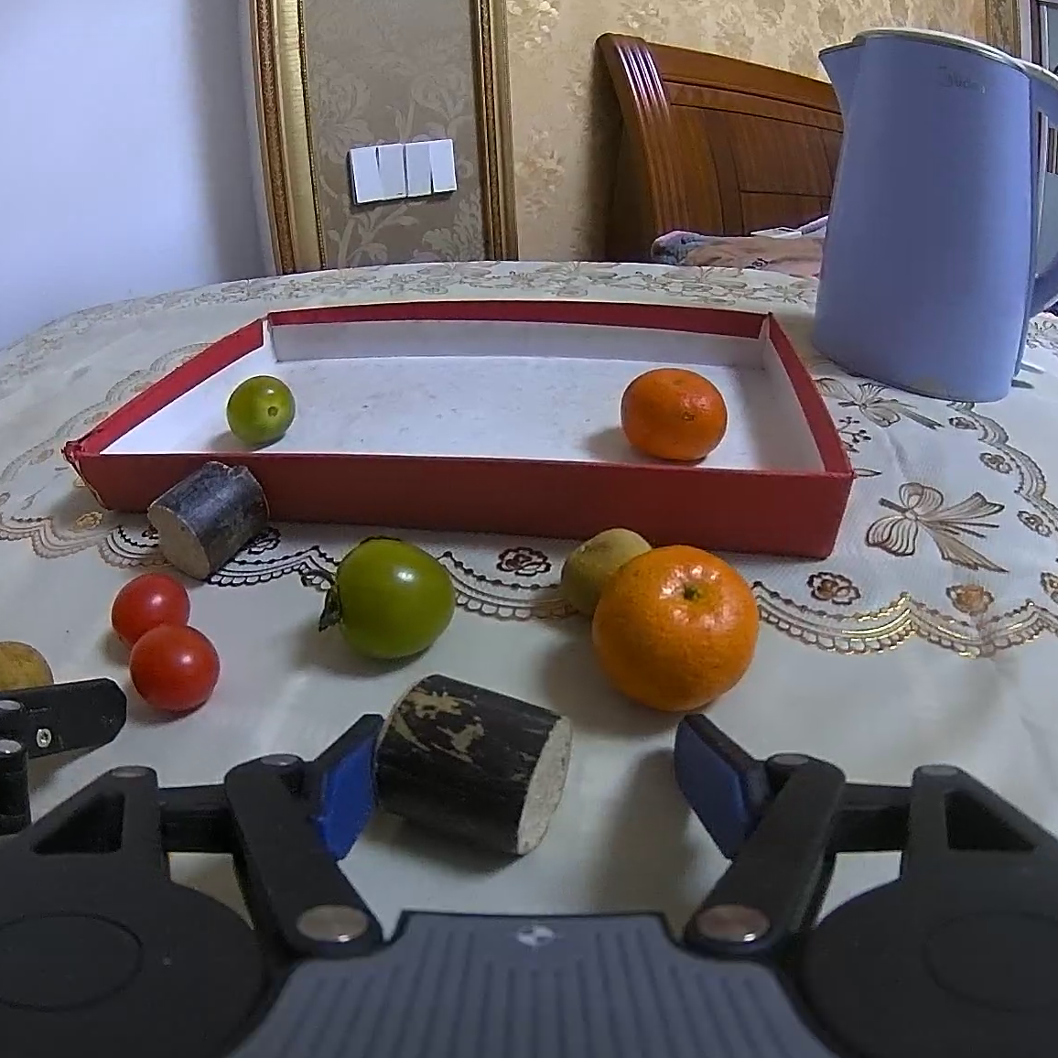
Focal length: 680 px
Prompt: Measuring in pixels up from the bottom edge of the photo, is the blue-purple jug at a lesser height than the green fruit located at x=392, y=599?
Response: no

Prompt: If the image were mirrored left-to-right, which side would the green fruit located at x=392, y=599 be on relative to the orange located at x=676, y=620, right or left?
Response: right

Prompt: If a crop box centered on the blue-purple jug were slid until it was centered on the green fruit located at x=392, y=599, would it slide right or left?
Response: left

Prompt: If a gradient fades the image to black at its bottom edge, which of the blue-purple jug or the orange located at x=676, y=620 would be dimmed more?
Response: the orange

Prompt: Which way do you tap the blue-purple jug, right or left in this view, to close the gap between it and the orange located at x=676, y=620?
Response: left

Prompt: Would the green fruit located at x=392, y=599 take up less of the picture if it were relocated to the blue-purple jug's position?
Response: yes

